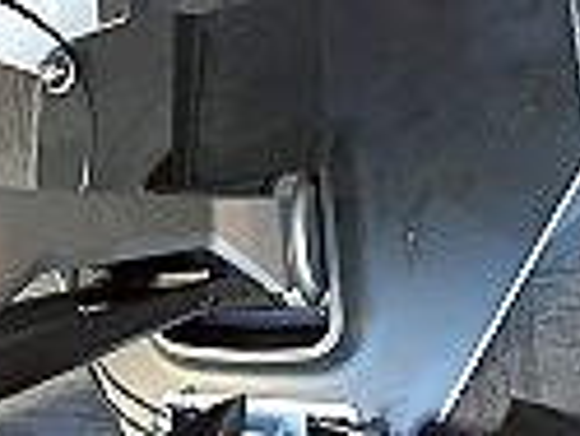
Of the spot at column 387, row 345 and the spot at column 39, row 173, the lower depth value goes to the spot at column 387, row 345.
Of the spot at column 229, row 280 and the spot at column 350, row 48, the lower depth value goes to the spot at column 229, row 280.
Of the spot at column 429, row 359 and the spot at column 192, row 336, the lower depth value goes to the spot at column 429, row 359.
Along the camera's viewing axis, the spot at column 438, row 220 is 0.373 m out.
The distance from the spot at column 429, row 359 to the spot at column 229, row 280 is 0.207 m.
